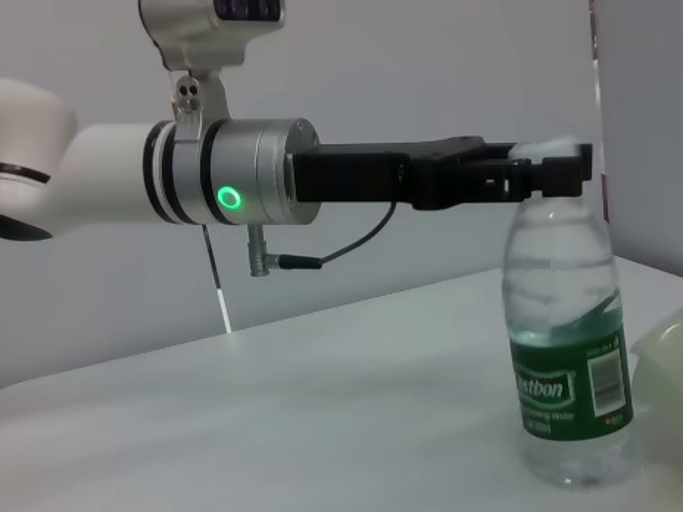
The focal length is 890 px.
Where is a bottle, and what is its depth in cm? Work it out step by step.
Position in the image: (561, 272)
Edges: (549, 197), (586, 486)
Size in the image = sqrt((586 - 549)**2 + (486 - 197)**2) = 291 px
Physical size ~ 15.3 cm
Distance from the camera = focal length * physical size / size in the image = 890 * 15.3 / 291 = 46.8 cm
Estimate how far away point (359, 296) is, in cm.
89.3
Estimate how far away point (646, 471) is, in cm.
48.3
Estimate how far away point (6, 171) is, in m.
0.516
